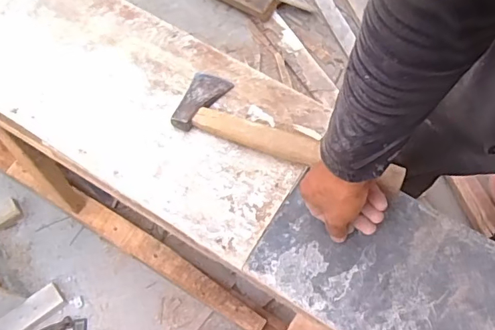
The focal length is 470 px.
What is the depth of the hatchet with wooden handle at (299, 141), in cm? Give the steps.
Endpoints: (178, 103), (404, 171)
Actual size ≈ 31.1 cm
Size in the image = √((404 − 178)² + (171 − 103)²) = 236 px
Distance from the camera = focal length × actual size ÷ size in the image = 470 × 31.1 ÷ 236 = 61.9 cm
